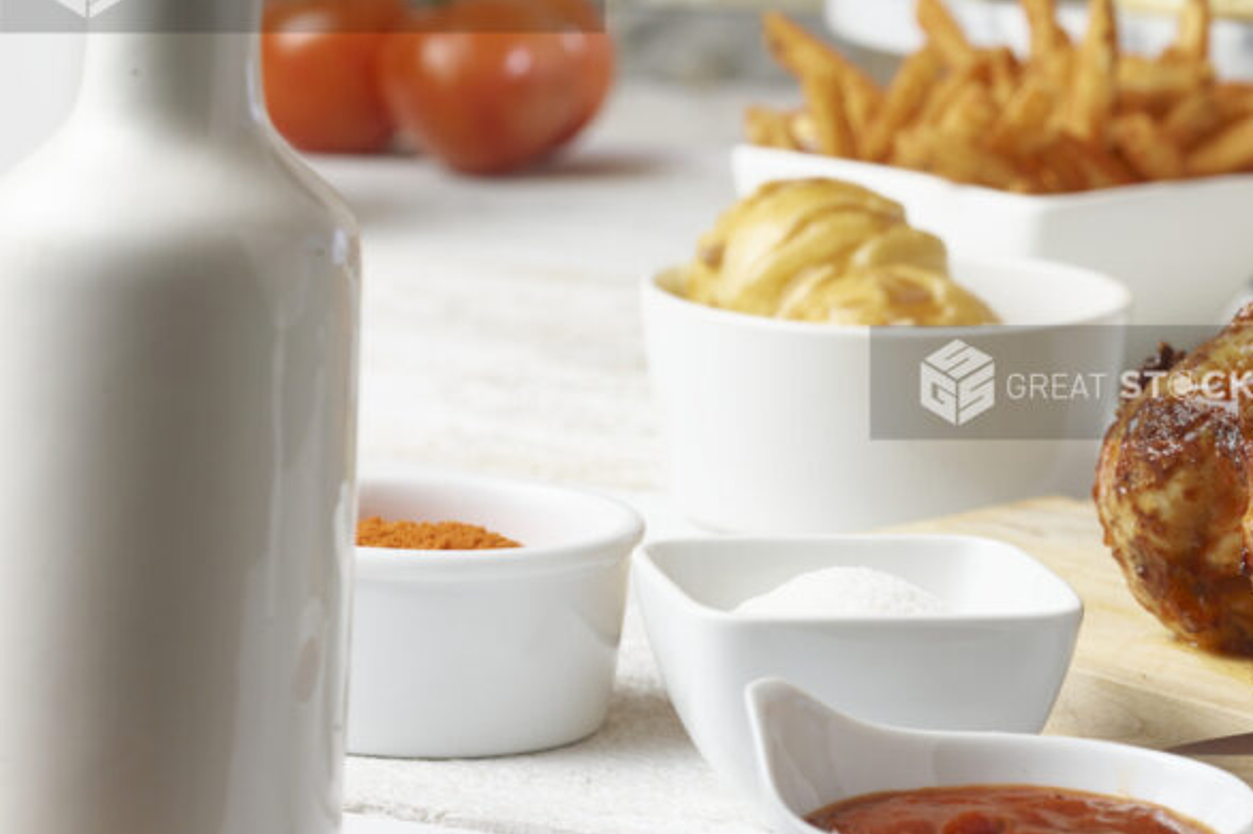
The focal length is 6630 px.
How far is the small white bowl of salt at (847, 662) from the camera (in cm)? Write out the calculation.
Endpoints: (644, 631), (1081, 623)
Physical size: about 10.0 cm
Apparent size = sqrt((1081 - 644)^2 + (631 - 623)^2) = 437 px
Depth = focal length * physical size / apparent size = 6630 * 10.0 / 437 = 151.7 cm
